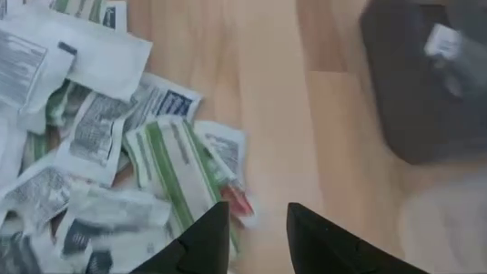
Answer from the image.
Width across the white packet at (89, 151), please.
2.6 cm
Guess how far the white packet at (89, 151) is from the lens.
14.9 cm
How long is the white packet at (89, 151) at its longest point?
4.2 cm
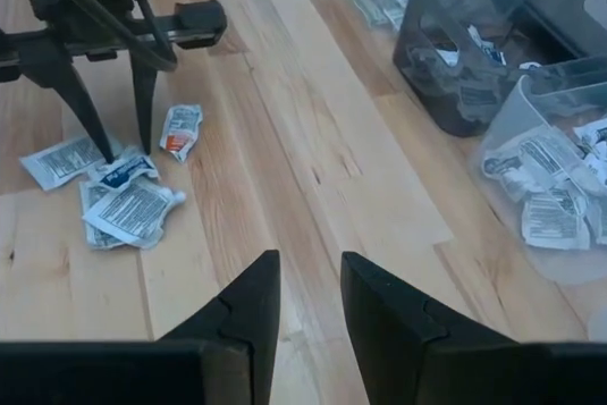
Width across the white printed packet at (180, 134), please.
2.7 cm
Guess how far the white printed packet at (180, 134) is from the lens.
28.8 cm
